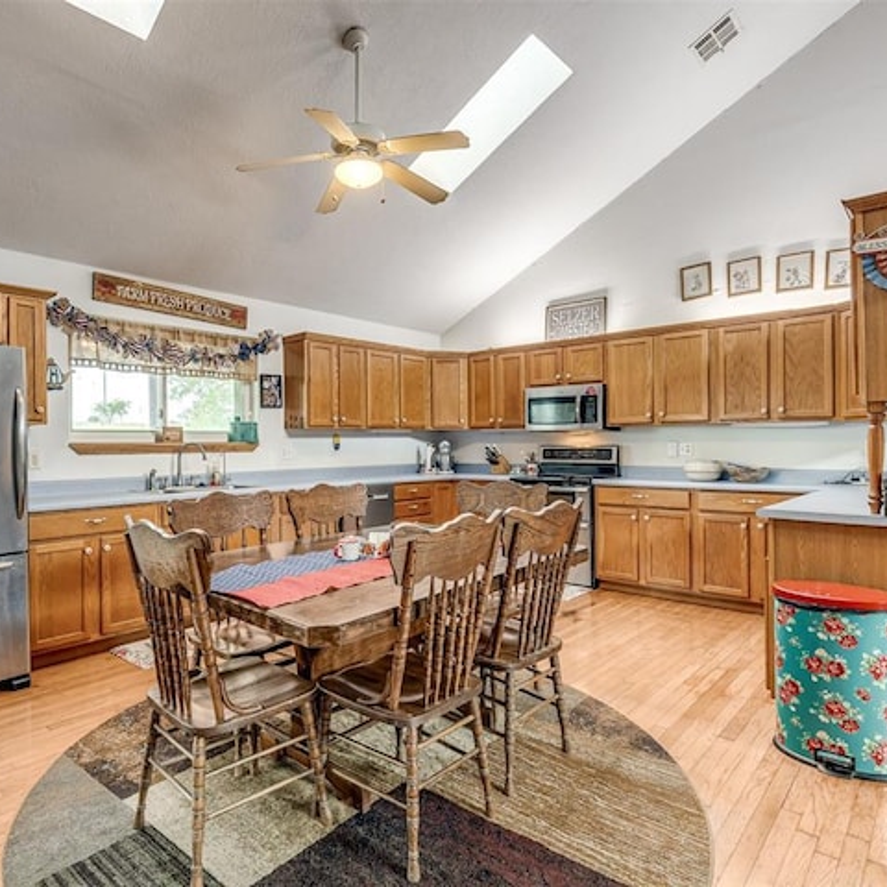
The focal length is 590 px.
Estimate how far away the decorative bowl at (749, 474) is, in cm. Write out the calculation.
Edges: (724, 470), (769, 476)
Physical size ~ 36.6 cm
Size in the image = sqrt((769 - 724)**2 + (476 - 470)**2) = 45 px
Distance = focal length * physical size / size in the image = 590 * 36.6 / 45 = 479.9 cm
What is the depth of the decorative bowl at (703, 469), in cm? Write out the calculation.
Edges: (683, 470), (722, 470)
Physical size ~ 31.8 cm
Size in the image = 722 - 683 = 39 px
Distance = focal length * physical size / size in the image = 590 * 31.8 / 39 = 481.1 cm
